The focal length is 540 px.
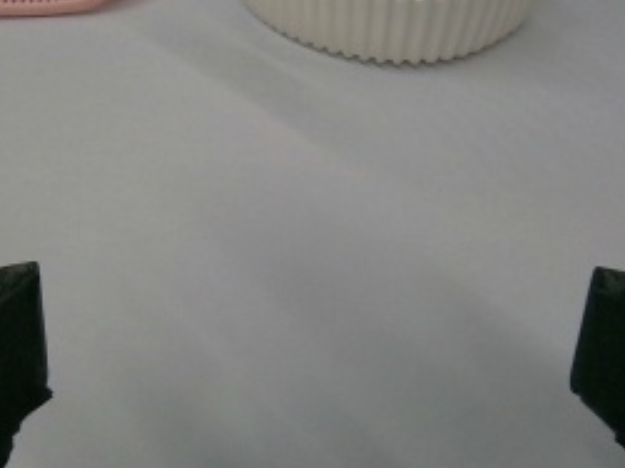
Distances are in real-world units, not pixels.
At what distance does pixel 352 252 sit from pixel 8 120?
0.158 meters

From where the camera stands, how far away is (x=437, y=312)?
162mm

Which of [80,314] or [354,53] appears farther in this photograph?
[354,53]

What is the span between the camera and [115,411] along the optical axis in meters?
0.141

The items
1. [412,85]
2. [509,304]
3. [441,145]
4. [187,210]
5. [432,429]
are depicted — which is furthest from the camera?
[412,85]

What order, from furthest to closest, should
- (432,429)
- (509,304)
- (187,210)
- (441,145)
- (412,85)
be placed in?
1. (412,85)
2. (441,145)
3. (187,210)
4. (509,304)
5. (432,429)

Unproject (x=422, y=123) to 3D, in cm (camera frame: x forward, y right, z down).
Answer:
(21.5, 4.2, -4.3)

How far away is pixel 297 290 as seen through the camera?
0.546 ft

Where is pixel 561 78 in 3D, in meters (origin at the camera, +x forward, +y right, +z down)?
(0.234, 0.101, -0.064)

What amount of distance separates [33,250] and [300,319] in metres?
0.094

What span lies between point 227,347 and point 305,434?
0.108 feet

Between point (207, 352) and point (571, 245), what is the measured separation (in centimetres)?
11.7

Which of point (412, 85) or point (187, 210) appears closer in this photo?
point (187, 210)

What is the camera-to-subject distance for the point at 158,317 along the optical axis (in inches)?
6.28

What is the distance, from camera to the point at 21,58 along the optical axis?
0.248m

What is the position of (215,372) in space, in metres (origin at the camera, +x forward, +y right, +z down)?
(0.149, -0.027, 0.039)

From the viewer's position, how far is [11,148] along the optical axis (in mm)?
207

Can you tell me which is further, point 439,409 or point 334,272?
point 334,272

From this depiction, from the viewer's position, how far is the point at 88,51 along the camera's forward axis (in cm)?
25.0

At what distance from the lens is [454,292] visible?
167 millimetres

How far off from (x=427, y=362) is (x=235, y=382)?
53mm

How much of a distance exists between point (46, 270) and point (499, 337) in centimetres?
14.1

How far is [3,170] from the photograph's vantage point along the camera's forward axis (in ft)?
0.655
